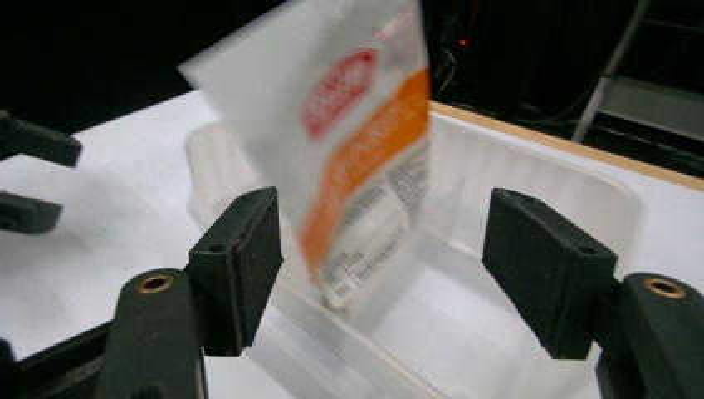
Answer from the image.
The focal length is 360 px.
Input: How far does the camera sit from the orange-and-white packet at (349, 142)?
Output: I'd estimate 16.6 cm.
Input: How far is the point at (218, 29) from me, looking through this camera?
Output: The point at (218, 29) sits about 115.6 cm away.
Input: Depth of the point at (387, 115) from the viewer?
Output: It's about 17.8 cm away.
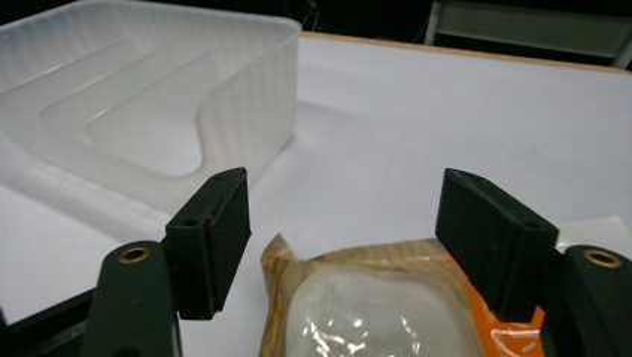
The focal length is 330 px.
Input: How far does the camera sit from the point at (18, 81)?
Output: I'd estimate 26.8 cm.
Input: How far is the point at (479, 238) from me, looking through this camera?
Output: The point at (479, 238) sits about 8.1 cm away.
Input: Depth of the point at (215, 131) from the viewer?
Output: It's about 17.8 cm away.
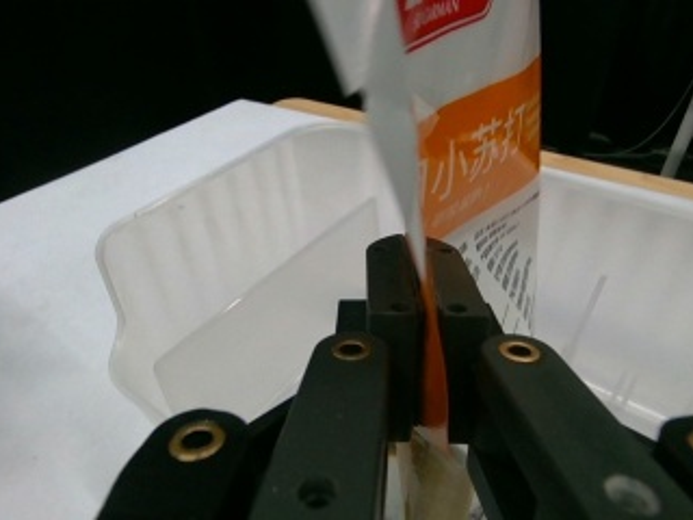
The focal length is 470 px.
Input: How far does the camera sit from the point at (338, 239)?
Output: I'd estimate 21.3 cm.
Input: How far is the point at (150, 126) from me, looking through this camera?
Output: The point at (150, 126) sits about 113.9 cm away.
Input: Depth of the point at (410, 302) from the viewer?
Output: It's about 8.2 cm away.
